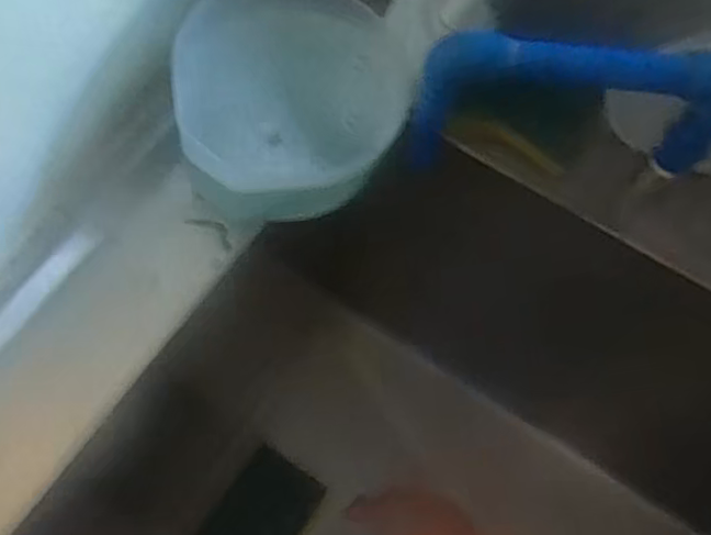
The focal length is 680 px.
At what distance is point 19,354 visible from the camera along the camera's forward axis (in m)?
0.390

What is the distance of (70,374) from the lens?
1.298 feet

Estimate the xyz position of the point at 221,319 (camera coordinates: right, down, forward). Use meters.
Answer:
(-0.160, 0.061, 0.788)

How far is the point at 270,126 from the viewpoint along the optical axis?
419 millimetres

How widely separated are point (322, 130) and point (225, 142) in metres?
0.061

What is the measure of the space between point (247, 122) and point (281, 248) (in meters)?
0.396

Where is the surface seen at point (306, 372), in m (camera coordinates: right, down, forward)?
(-0.060, 0.127, 0.808)

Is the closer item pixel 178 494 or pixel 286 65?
pixel 286 65

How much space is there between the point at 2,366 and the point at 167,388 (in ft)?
1.220

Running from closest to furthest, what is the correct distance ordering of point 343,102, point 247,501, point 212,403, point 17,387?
point 17,387
point 343,102
point 247,501
point 212,403

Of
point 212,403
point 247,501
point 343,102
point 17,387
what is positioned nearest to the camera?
point 17,387

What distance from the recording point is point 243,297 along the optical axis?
0.797 metres

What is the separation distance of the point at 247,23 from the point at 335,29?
57 millimetres

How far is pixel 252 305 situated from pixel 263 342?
4.5cm

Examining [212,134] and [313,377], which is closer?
[212,134]

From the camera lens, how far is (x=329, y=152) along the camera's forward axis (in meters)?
0.420

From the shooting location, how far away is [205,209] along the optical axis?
17.72 inches

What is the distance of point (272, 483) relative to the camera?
69.0 centimetres

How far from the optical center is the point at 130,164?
1.457 feet

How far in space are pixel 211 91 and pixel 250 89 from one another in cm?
2.5

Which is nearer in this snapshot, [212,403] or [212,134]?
[212,134]

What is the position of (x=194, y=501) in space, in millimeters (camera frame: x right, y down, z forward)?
(-183, 264, 744)

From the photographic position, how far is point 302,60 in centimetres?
43.9
